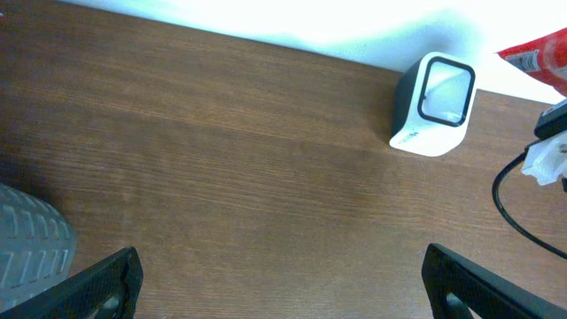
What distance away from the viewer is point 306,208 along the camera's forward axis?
386mm

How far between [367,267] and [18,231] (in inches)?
14.31

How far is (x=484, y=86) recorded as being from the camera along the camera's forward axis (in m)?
0.495

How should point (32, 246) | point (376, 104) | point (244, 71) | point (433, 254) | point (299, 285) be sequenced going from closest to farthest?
1. point (433, 254)
2. point (32, 246)
3. point (299, 285)
4. point (244, 71)
5. point (376, 104)

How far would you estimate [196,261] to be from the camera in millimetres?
344

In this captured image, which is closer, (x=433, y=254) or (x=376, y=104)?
(x=433, y=254)

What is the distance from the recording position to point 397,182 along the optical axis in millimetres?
421

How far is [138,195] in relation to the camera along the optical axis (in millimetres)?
351

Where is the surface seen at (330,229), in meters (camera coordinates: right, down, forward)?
(0.061, 0.092, 0.385)

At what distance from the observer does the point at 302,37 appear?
43.2cm

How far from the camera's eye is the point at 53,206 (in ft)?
1.085

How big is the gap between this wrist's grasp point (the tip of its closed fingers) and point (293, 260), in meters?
0.285

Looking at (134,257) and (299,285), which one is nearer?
(134,257)

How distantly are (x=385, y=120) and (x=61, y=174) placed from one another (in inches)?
17.49

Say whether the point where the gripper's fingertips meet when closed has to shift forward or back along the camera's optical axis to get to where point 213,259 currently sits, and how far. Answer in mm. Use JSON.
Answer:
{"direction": "forward", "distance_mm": 253}

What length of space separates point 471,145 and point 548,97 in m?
0.190

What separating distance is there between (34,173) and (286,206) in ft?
1.002

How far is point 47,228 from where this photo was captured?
0.878ft

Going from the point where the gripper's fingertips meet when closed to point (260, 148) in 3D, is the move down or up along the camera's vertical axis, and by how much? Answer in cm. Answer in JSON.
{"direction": "up", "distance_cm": 5.0}

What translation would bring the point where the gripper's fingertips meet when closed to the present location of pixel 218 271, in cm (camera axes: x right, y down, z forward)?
(-7.9, 10.0, 25.0)

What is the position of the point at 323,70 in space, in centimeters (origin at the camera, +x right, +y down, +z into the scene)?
(6.0, -14.0, 44.8)

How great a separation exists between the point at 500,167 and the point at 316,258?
13.46 inches

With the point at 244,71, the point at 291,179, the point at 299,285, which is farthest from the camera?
the point at 244,71

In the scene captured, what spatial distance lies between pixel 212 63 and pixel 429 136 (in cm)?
32.2

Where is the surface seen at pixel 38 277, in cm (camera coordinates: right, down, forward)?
(-21.6, 10.3, 24.9)

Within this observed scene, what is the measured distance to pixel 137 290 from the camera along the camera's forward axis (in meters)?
0.096

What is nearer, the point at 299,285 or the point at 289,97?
the point at 299,285
